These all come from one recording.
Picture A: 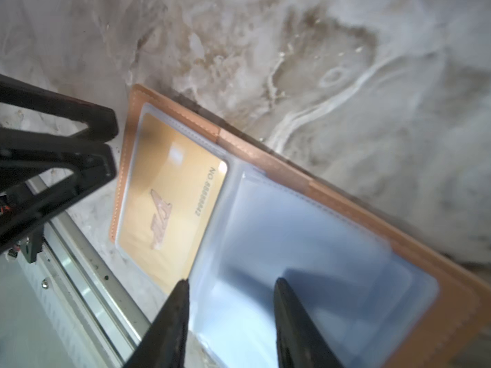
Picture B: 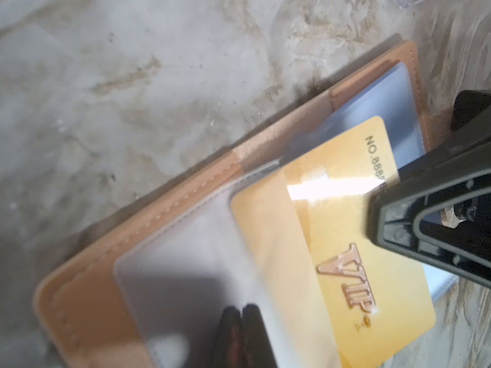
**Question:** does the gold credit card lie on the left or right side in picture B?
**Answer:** right

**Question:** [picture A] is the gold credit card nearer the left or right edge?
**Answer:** left

